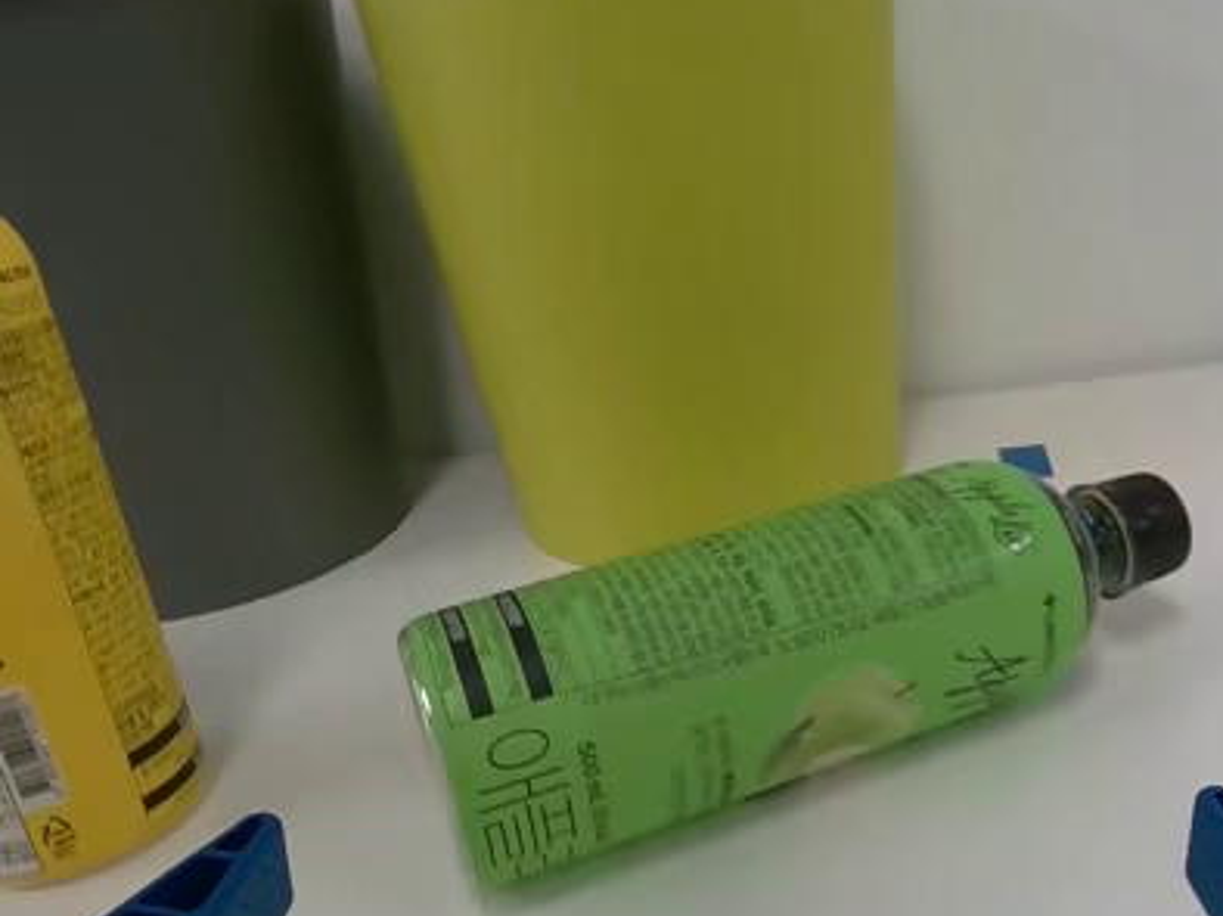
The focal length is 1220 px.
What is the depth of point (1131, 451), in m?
0.48
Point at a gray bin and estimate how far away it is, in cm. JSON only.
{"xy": [184, 281], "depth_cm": 42.6}
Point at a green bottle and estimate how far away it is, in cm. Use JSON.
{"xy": [780, 681], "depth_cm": 27.3}
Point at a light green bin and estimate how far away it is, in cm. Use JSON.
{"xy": [665, 206], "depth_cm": 39.1}
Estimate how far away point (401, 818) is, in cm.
31.7
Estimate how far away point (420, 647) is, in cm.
26.6
